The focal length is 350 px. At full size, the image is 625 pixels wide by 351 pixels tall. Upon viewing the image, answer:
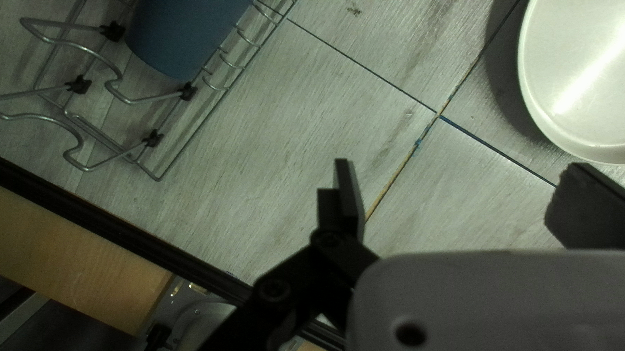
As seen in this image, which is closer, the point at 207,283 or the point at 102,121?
the point at 102,121

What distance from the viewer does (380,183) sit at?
399 millimetres

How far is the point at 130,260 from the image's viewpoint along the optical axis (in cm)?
43.8

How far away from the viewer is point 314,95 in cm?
37.0

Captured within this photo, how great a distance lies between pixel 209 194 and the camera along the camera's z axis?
0.408 m

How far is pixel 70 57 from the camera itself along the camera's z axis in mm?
363

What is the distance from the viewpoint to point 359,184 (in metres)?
0.400

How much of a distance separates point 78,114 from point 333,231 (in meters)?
0.387

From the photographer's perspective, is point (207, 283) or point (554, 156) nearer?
point (554, 156)

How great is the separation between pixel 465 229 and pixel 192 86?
1.139 ft

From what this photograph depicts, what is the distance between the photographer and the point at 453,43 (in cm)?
35.2

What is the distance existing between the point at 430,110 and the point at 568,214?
0.820ft

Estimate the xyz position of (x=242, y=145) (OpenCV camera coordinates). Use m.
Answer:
(-0.077, -0.034, 0.389)

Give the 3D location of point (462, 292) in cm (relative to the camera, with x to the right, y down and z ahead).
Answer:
(3.1, 2.4, 7.2)

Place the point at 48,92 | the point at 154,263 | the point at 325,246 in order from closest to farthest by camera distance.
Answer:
the point at 325,246 < the point at 48,92 < the point at 154,263

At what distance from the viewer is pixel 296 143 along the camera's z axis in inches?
15.26

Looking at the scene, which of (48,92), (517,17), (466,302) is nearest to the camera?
(466,302)

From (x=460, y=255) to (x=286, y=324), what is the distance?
0.048m

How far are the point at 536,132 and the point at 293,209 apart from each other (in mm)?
279

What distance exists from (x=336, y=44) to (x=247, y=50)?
91 mm

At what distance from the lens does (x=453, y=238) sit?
41.8cm

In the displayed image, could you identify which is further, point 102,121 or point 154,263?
point 154,263

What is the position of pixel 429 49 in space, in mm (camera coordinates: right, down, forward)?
(119, -128, 354)
